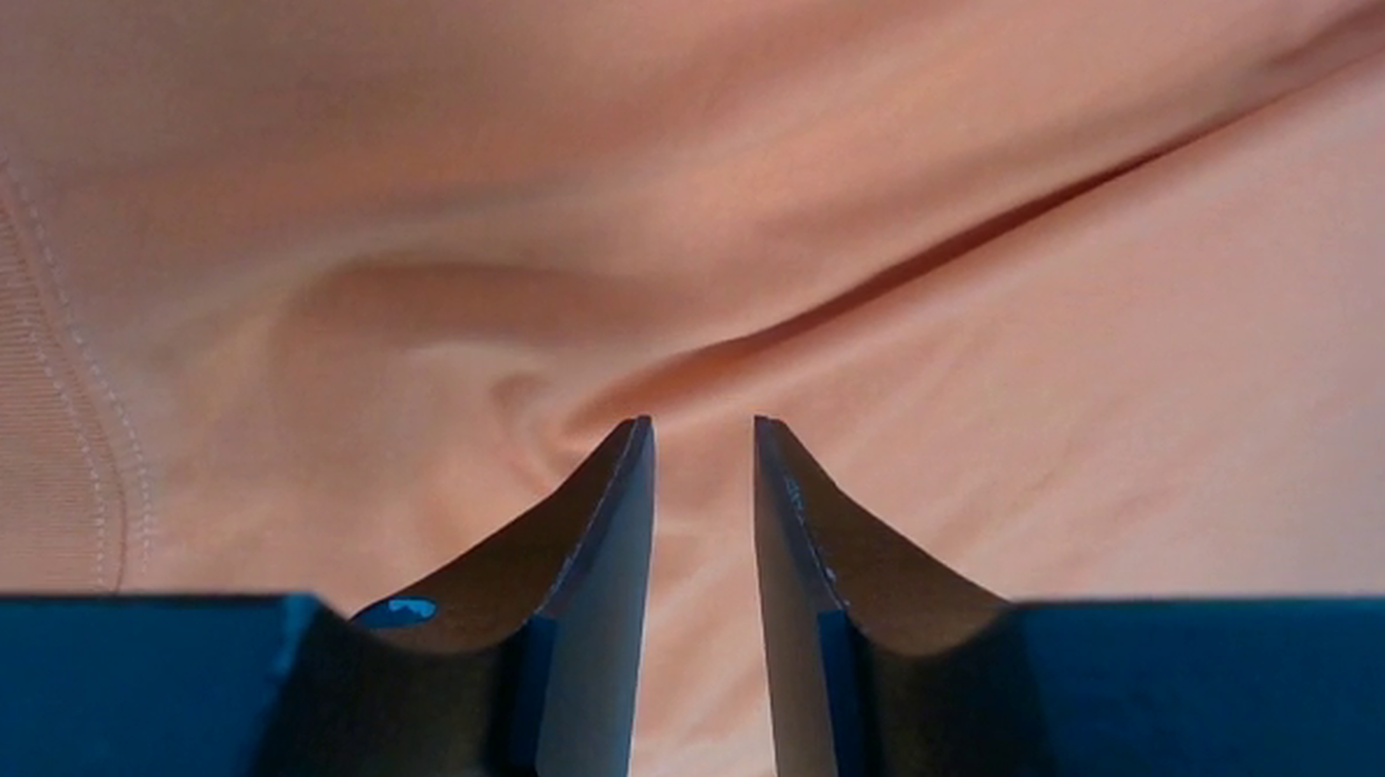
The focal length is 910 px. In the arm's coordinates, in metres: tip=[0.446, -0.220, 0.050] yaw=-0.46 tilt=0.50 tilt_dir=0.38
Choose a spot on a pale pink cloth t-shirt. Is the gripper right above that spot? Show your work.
Pale pink cloth t-shirt: pixel (962, 115)
Going straight down, the gripper lands at: (614, 333)
Offset right in the picture ≈ 0.072 m
Offset up in the picture ≈ 0.038 m
Picture right, in the arm's axes = (cos(yaw), sin(yaw)) = (cos(-0.46), sin(-0.46)) = (0.896, -0.444)
Picture up, in the arm's axes = (-sin(yaw), cos(yaw)) = (0.444, 0.896)
Move = offset right × picture right + offset up × picture up = 0.072 × (0.896, -0.444) + 0.038 × (0.444, 0.896) = (0.081, 0.002) m
Target = tip + move = (0.446, -0.220) + (0.081, 0.002) = (0.527, -0.218) m
Distance to move = √(0.081² + 0.002²) = 0.081 m
Lined up (within 0.02 m)? 0.081 ≥ 0.02, so no
